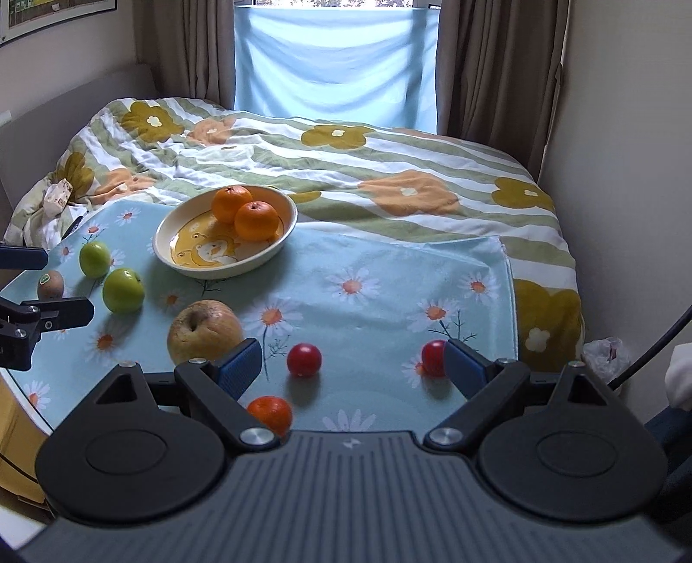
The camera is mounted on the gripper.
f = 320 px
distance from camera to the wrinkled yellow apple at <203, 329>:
0.240 m
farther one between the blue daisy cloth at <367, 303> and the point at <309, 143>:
The point at <309, 143>
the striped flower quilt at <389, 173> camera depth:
0.989 m
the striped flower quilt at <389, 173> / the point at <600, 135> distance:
0.740 m
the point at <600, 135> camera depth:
0.747 m
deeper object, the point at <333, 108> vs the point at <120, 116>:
The point at <333, 108>
